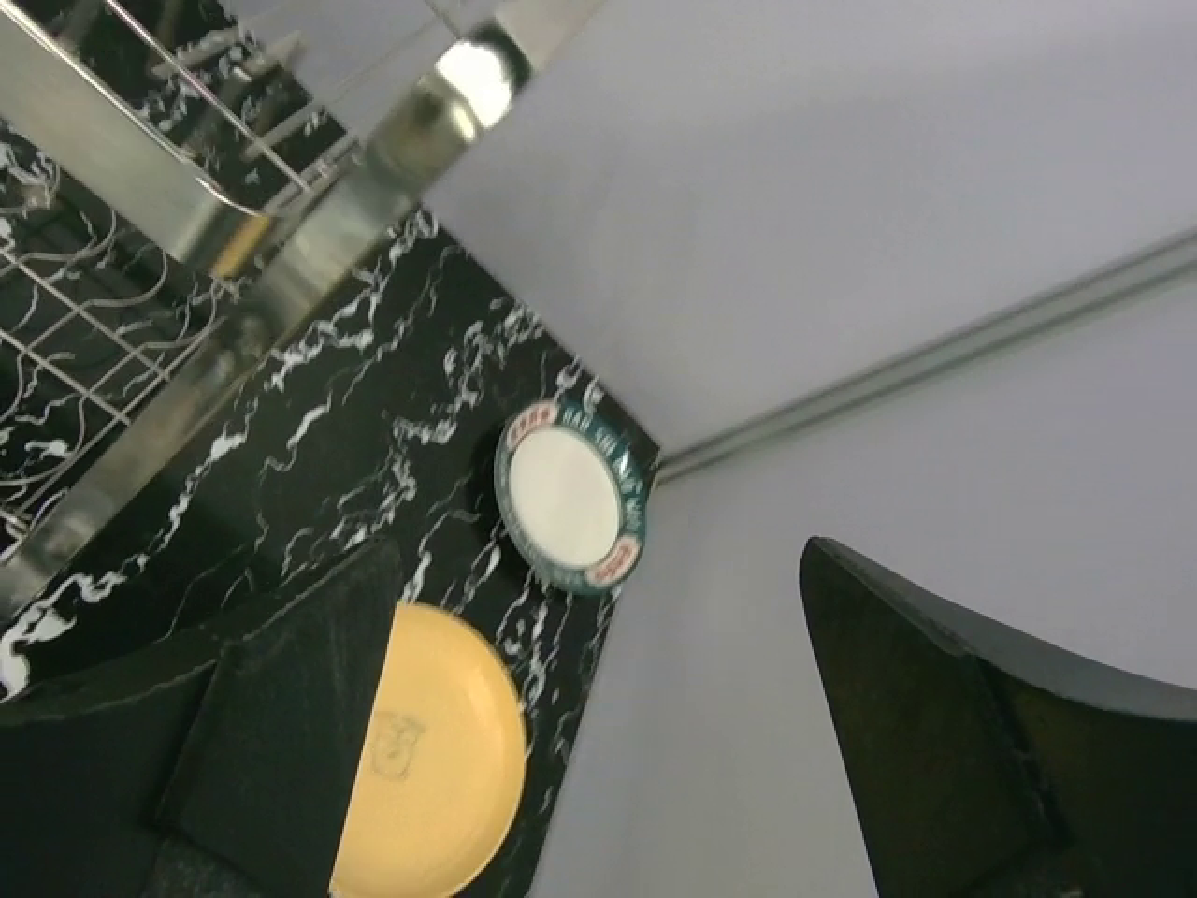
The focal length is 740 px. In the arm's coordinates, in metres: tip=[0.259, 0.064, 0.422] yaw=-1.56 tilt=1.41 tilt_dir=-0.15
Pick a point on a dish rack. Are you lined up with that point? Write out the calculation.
Dish rack: at (234, 251)
Where the gripper would land if lowered straight down: (112, 735)
Gap right in the image ≈ -0.068 m (measured in the arm's xy plane; from this camera angle, the point appears right of the landing spot)
Gap up in the image ≈ 0.083 m
Image right, in the arm's axes = (cos(yaw), sin(yaw)) = (cos(-1.56), sin(-1.56)) = (0.011, -1.000)
Image up, in the arm's axes = (-sin(yaw), cos(yaw)) = (1.000, 0.011)
Move = gap right · image right + gap up · image up = -0.068 · (0.011, -1.000) + 0.083 · (1.000, 0.011) = (0.082, 0.069) m
Goal = tip + move = (0.259, 0.064) + (0.082, 0.069) = (0.341, 0.133) m
Distance to move = √(0.082² + 0.069²) = 0.107 m
Lined up (within 0.02 m)? 0.107 ≥ 0.02, so no
